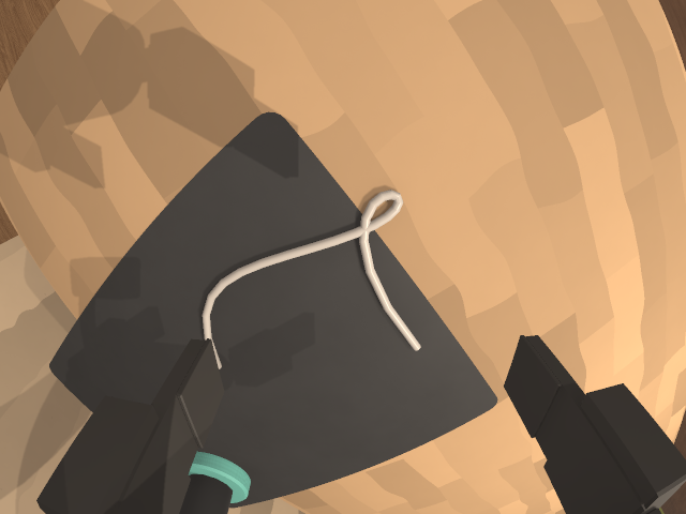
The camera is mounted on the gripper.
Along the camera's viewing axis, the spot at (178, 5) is fifteen centimetres out.
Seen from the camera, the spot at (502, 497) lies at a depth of thirty-five centimetres.
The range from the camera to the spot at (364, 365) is twenty-four centimetres.
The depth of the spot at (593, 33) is fifteen centimetres.
